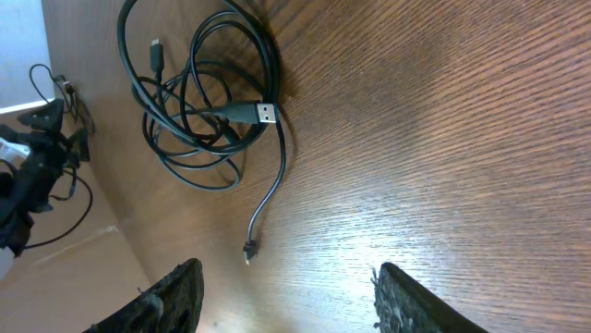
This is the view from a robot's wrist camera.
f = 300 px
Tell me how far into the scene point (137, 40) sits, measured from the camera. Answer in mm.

~327 millimetres

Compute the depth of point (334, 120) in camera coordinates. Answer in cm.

~17.6 centimetres

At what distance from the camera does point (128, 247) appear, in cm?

~89.6 centimetres

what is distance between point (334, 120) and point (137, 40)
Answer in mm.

~271 millimetres

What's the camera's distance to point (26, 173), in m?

~0.525 metres

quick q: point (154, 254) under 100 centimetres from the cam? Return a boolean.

True

